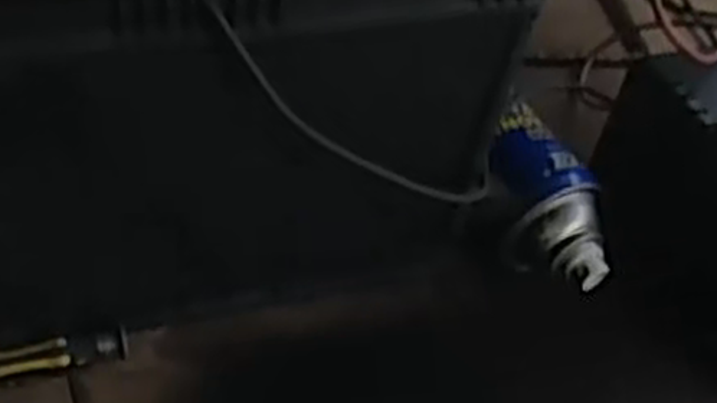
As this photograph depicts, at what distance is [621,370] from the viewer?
57.7 cm

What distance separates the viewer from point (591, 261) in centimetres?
57.7

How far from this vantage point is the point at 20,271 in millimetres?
492

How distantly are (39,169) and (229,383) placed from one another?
0.14 metres

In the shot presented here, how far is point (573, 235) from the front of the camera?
579 mm

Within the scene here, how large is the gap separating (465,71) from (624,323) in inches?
7.02

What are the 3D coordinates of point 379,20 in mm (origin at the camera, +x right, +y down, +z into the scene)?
(8, -74, 447)

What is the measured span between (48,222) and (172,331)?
9.3cm

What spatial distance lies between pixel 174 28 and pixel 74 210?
0.407 ft

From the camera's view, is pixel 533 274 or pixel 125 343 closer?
pixel 125 343

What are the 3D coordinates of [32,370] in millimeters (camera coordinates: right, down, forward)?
(-154, 81, 501)

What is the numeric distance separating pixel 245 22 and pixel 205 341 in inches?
7.35

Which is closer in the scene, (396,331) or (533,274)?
(396,331)

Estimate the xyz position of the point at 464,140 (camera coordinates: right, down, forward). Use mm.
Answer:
(48, -29, 523)

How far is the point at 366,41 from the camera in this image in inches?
17.99

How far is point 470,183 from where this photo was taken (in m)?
0.54

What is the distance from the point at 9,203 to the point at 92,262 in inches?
2.25

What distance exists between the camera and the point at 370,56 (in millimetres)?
465

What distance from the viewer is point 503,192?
0.58 m

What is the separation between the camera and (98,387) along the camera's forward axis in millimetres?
507

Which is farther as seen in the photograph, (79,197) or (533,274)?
(533,274)
